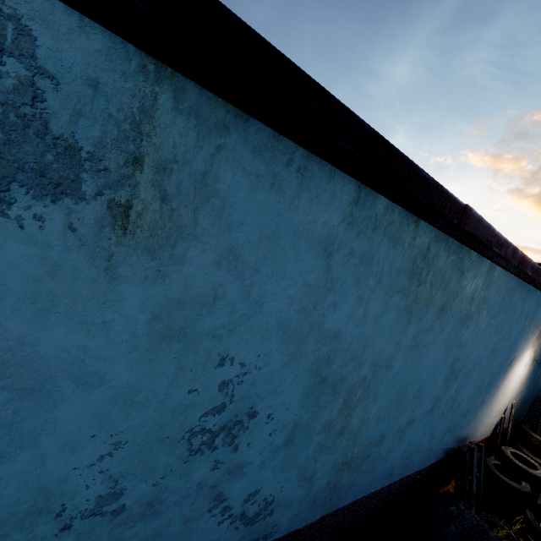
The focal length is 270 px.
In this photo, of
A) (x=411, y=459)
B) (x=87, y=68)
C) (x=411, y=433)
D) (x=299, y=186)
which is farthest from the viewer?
(x=411, y=459)

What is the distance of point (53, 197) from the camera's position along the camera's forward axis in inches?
38.7

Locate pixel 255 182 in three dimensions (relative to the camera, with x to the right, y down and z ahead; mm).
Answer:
(-75, -446, 1365)

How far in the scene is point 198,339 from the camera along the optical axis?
57.8 inches

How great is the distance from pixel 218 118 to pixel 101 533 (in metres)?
2.29

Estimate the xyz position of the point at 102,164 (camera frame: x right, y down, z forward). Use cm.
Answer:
(-64, -40, 103)

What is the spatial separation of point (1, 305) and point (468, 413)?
19.9ft

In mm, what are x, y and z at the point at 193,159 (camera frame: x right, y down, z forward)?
(-336, -488, 1187)

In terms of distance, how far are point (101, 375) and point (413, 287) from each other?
242cm

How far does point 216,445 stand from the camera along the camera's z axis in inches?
70.0

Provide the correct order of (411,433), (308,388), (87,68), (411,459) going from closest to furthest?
1. (87,68)
2. (308,388)
3. (411,433)
4. (411,459)

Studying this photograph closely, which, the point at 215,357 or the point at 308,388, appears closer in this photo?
the point at 215,357

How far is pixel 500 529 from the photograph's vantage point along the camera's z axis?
4328mm

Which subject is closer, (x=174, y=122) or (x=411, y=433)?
(x=174, y=122)

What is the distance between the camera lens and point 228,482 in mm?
1948

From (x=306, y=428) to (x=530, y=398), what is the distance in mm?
8323

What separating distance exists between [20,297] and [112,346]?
395mm

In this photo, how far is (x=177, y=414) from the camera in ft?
5.08

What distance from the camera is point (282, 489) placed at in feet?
7.68

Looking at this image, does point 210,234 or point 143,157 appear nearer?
point 143,157

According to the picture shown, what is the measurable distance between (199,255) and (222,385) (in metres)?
0.84

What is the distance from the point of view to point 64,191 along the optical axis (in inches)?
39.2

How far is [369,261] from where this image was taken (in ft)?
6.61
